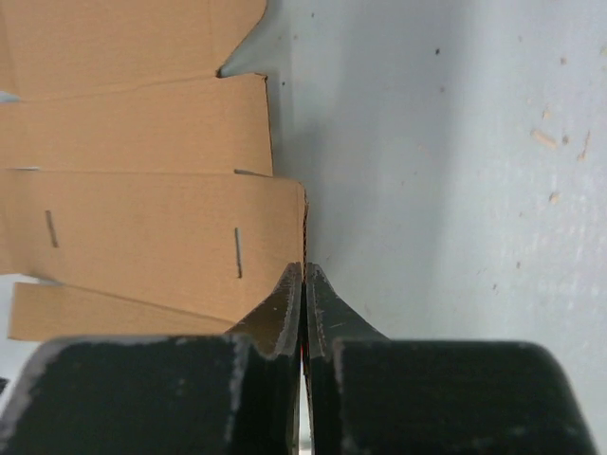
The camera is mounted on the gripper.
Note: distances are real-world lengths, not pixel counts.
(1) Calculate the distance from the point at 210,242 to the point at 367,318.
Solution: The estimated distance from the point at 367,318 to the point at 210,242 is 10.9cm.
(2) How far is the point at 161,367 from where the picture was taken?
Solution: The z-distance from the camera to the point at 161,367 is 3.4cm.
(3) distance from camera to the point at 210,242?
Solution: The z-distance from the camera to the point at 210,242 is 24.0cm.
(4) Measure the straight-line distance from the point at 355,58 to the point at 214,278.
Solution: A straight line from the point at 355,58 to the point at 214,278 would be 15.7cm long.
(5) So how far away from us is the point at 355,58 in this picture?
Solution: By my estimate, the point at 355,58 is 17.6cm from the camera.
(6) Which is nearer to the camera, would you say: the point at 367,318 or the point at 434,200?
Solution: Of the point at 367,318 and the point at 434,200, the lower depth value goes to the point at 434,200.
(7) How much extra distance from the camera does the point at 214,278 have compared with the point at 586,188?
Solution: The depth gap between the point at 586,188 and the farther point at 214,278 is 9.5cm.
